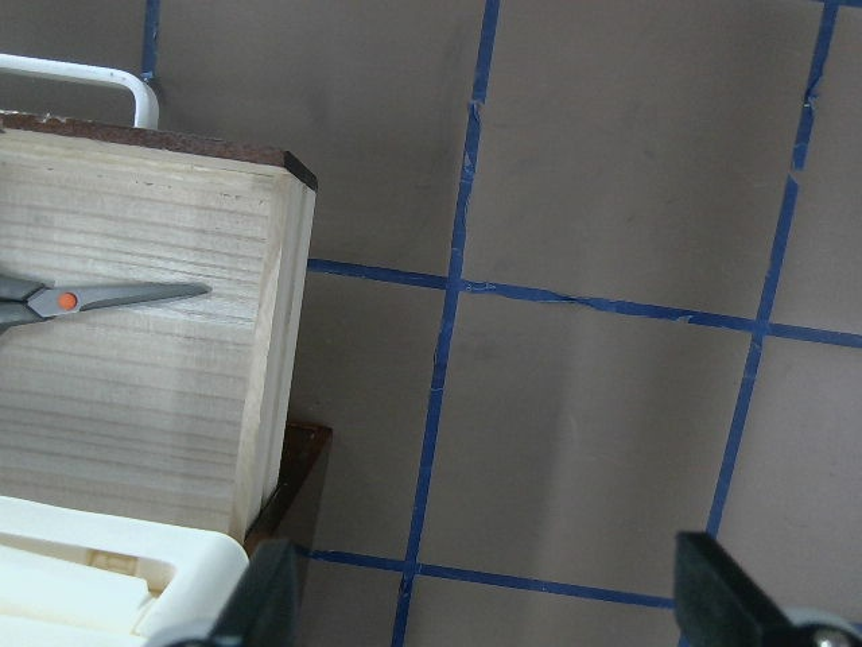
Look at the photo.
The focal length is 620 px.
[request] What left/right and up/down correction puts the scissors at (28, 302) dead ahead of the jaws?
[reply] Left 25.2 cm; up 5.1 cm.
[request] What's the approach-axis offset to the scissors at (28, 302) from the fingertips?
[reply] Approx. 21.4 cm.
